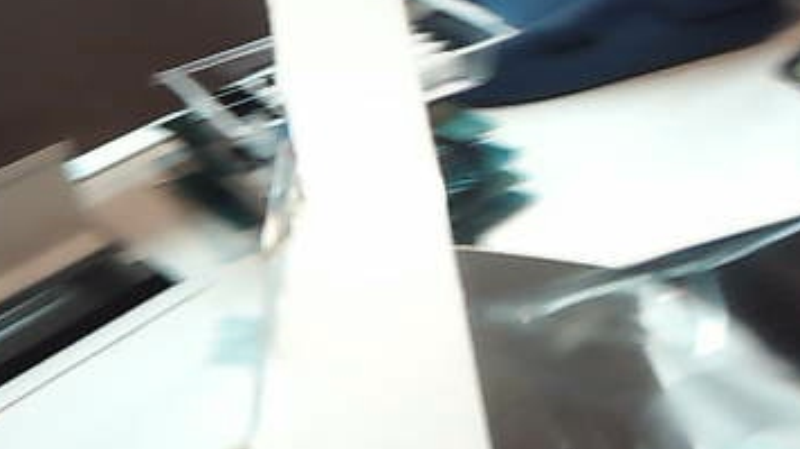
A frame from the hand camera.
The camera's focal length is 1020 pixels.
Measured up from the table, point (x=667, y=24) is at 0.034 m.
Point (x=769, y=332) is 0.050 m above the table.
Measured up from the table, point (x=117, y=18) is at 0.097 m.
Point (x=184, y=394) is 0.000 m above the table.
